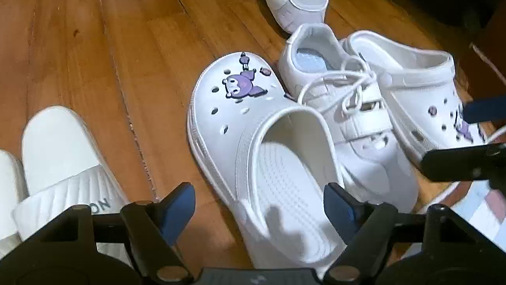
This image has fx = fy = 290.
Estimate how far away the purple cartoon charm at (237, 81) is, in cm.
28.1
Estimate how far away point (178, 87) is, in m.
0.363
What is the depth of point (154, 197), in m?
0.279
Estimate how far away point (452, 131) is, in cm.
29.6
